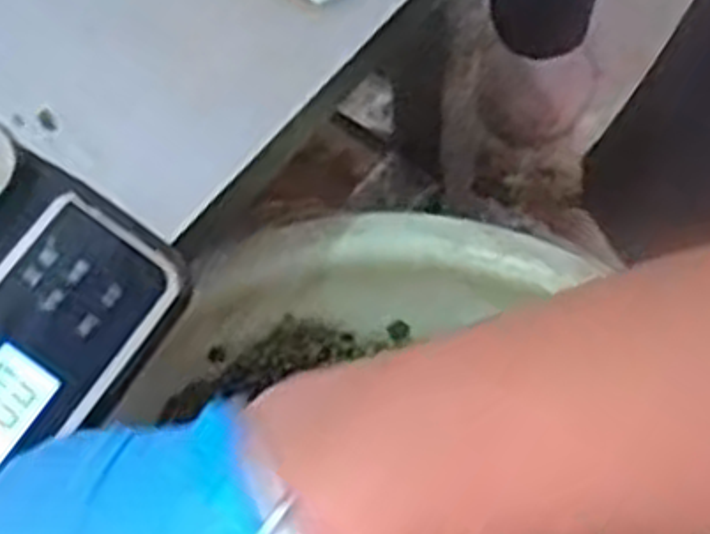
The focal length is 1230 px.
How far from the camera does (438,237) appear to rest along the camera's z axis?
0.622 meters

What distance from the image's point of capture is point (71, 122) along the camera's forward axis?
1.722ft

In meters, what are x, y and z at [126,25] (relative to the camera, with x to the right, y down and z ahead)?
(-0.105, -0.110, 0.552)

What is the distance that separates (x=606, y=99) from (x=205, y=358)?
0.509 meters

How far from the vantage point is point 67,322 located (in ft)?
1.500

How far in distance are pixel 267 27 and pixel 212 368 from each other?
19.8cm

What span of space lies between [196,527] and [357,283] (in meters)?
0.339

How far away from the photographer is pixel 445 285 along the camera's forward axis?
0.631 meters

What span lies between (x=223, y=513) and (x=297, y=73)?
0.268 m

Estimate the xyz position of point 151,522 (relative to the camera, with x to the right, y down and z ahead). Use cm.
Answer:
(-5.0, 6.2, 30.9)

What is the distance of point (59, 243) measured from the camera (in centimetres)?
46.4

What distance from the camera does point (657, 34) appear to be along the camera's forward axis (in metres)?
1.069

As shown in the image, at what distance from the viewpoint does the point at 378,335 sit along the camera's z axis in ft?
2.203

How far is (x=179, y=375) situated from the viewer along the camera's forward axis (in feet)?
2.133

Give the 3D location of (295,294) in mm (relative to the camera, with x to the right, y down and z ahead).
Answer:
(-31, 14, 642)

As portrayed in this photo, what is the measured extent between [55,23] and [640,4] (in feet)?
2.218

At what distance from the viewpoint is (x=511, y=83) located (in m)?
1.002

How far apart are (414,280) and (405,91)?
0.137 metres
